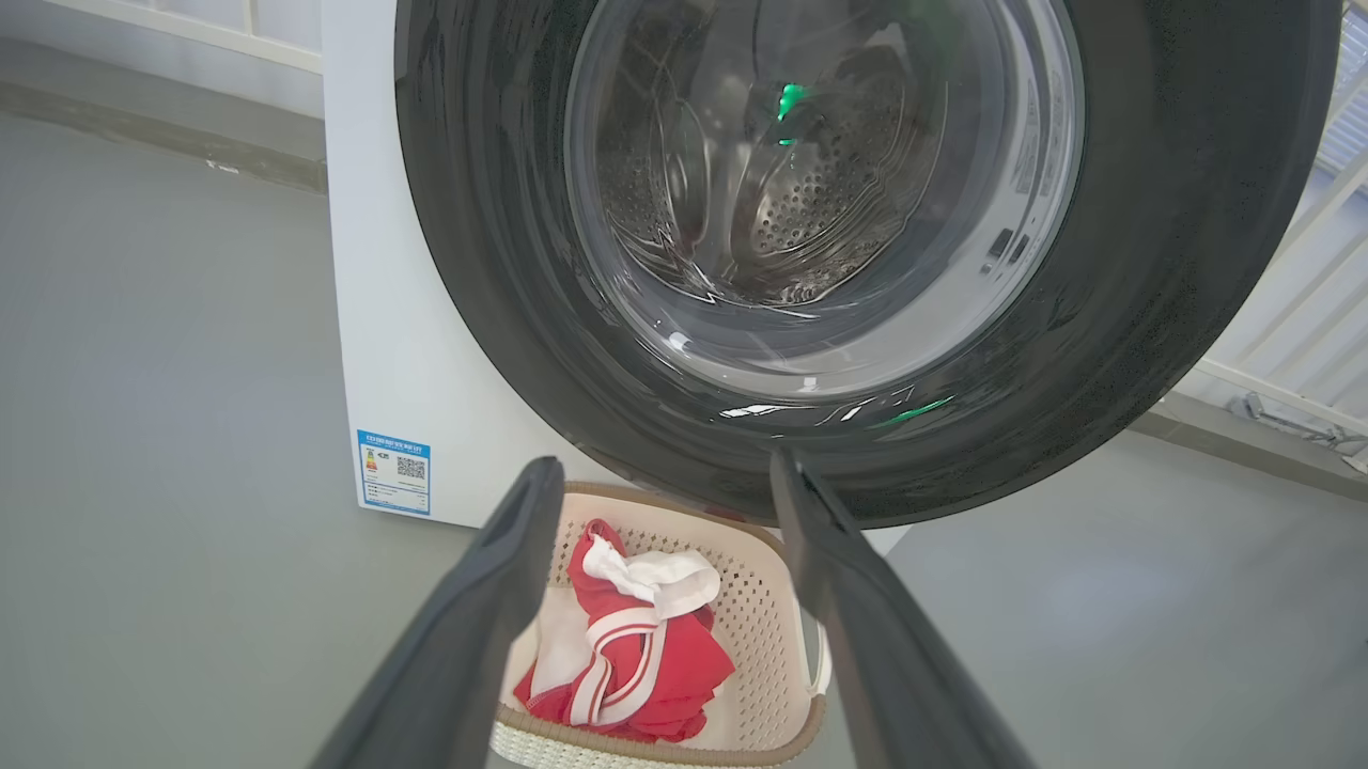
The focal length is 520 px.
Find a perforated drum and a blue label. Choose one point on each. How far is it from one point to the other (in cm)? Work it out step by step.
Perforated drum: pixel (813, 202), depth ≈ 38.2 cm
Blue label: pixel (397, 471), depth ≈ 49.7 cm
Gap in the image plane ≈ 43.3 cm
Depth gap = 49.7 − 38.2 = 11.5 cm
Total distance = √(gap in the image plane² + depth gap²) = √(43.3² + 11.5²) = 44.8 cm
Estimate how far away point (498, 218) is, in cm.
33.2
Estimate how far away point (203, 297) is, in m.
0.691
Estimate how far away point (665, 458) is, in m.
0.389
